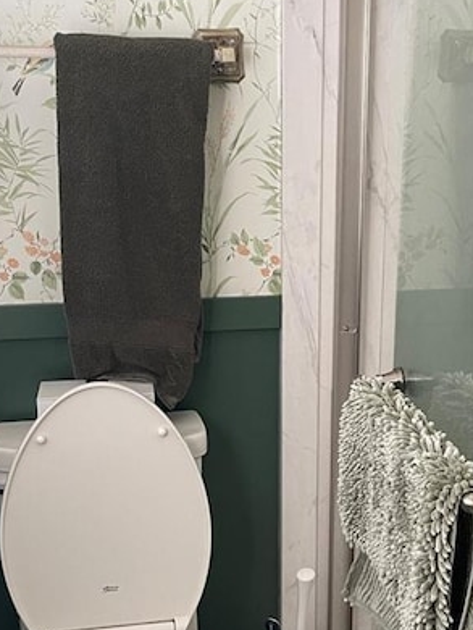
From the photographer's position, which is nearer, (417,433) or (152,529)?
(417,433)

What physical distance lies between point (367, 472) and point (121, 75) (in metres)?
0.81

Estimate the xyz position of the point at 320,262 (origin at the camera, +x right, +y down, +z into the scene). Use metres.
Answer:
(0.16, -0.10, 2.05)

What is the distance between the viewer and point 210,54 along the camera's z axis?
1.88 metres

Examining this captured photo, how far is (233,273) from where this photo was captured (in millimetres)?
2044

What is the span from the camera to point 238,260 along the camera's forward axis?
2040 millimetres

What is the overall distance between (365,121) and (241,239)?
319 millimetres

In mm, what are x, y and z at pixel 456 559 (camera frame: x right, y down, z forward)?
(276, 307, 1290)

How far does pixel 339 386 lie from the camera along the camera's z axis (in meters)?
2.08

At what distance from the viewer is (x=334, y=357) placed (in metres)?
2.07

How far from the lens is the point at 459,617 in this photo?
1306mm

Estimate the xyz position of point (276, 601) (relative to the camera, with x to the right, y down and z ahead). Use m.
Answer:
(0.09, 0.62, 2.20)

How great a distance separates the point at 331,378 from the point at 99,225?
554 mm

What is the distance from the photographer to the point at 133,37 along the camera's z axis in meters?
1.89

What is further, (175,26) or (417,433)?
(175,26)

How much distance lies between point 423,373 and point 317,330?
1.63 ft

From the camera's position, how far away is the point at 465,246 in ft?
4.67

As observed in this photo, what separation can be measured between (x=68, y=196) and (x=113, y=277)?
16 centimetres

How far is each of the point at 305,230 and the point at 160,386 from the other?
16.2 inches

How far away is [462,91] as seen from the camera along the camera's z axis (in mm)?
1430

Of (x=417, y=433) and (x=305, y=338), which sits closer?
(x=417, y=433)
